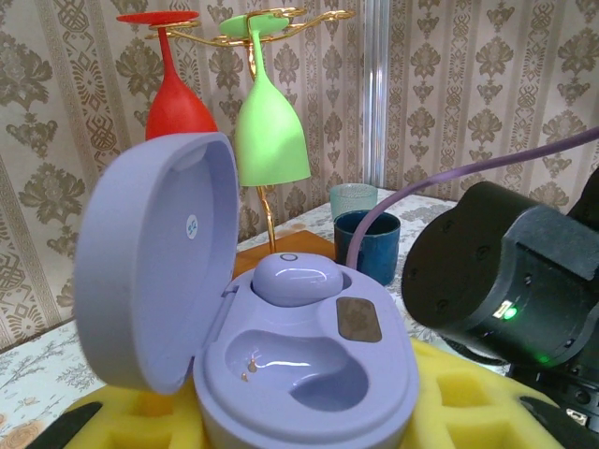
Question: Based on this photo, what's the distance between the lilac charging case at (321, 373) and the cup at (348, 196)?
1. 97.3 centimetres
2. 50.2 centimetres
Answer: 2

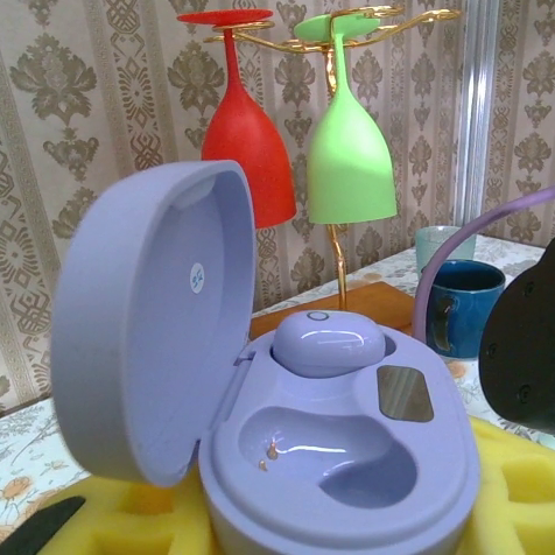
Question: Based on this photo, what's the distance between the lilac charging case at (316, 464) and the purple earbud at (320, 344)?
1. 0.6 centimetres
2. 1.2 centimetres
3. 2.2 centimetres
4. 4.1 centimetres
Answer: 3

